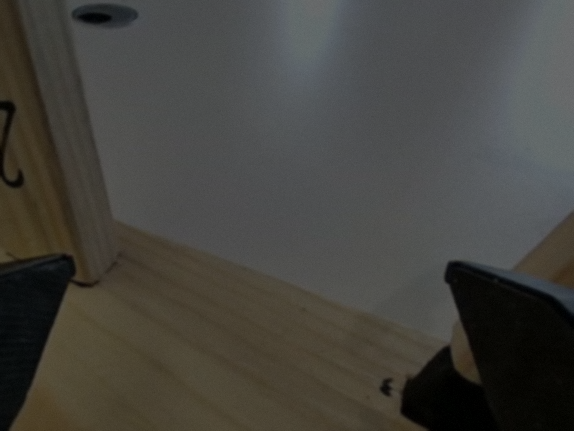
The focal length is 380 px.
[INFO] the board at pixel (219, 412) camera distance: 0.121 metres
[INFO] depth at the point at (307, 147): 0.261 metres
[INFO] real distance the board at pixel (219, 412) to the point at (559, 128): 0.336 metres
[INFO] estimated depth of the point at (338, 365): 0.140 metres
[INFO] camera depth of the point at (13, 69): 0.119 metres
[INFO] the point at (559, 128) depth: 0.319 metres
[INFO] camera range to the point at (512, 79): 0.374 metres
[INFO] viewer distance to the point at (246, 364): 0.135 metres
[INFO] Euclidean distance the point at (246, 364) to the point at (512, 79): 0.372 metres
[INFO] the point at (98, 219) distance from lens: 0.150 metres
